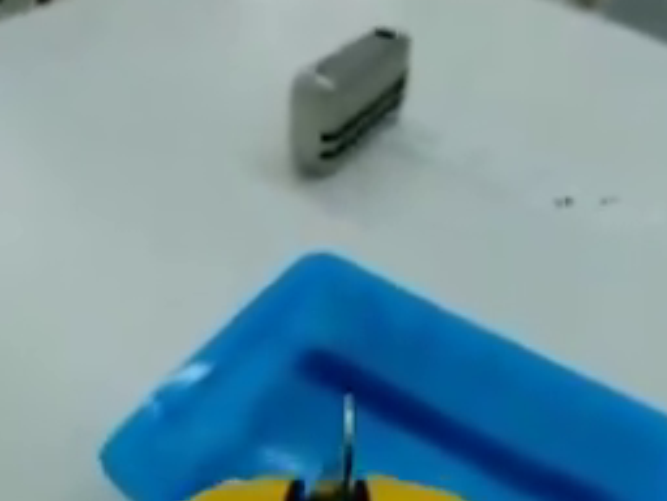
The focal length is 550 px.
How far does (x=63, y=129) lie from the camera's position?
0.383 meters

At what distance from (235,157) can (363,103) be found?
0.094 m

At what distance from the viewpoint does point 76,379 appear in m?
0.228

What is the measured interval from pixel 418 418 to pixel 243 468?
0.075 meters

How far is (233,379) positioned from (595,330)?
0.630 ft

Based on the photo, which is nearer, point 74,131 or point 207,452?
point 207,452

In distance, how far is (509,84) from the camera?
497 millimetres

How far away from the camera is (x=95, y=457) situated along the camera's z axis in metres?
0.201

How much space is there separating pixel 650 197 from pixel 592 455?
0.259 metres

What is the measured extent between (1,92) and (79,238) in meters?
0.248

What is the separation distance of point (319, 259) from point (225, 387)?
6.3 centimetres

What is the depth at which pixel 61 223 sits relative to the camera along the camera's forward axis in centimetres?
30.5

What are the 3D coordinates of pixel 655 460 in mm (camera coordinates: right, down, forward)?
(119, 80, 171)

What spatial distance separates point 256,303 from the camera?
206mm

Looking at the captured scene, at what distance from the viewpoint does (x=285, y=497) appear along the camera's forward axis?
0.096 m

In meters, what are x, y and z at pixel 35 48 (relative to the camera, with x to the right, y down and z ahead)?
(-0.322, -0.213, 0.504)

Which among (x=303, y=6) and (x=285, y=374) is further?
(x=303, y=6)

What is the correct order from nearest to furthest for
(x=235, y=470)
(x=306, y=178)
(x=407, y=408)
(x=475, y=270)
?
(x=235, y=470) → (x=407, y=408) → (x=475, y=270) → (x=306, y=178)

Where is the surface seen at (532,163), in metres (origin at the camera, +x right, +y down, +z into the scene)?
(0.150, -0.064, 0.393)

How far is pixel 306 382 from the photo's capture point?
0.785 ft

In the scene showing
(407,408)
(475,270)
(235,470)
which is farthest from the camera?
(475,270)

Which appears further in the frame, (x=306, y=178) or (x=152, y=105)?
(x=152, y=105)

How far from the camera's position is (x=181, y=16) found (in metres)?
0.584
